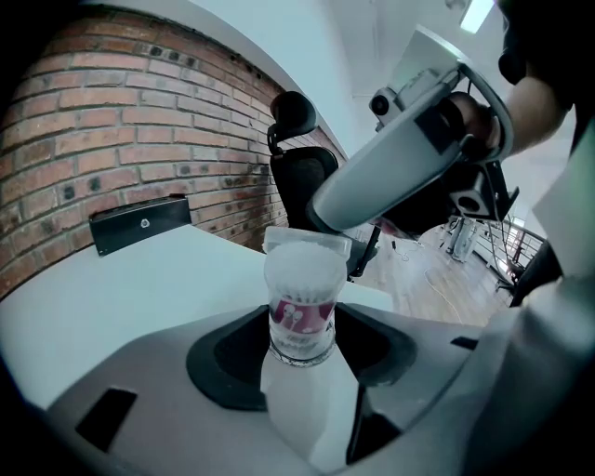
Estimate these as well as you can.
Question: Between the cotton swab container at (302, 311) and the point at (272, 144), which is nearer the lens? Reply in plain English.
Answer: Pretty sure it's the cotton swab container at (302, 311).

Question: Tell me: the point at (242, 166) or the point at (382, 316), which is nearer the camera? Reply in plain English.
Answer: Closer: the point at (382, 316)

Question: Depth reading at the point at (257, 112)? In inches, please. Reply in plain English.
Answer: Around 22.0 inches.

